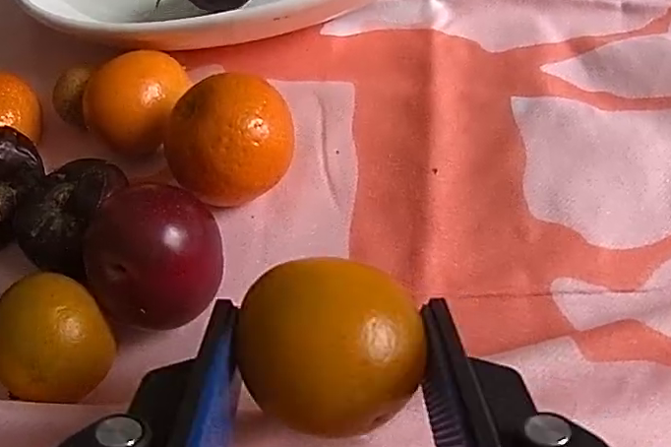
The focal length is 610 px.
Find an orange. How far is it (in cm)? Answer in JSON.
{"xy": [330, 337], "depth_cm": 10.3}
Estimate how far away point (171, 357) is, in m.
0.162
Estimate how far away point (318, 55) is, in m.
0.232
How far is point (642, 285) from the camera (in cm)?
15.3
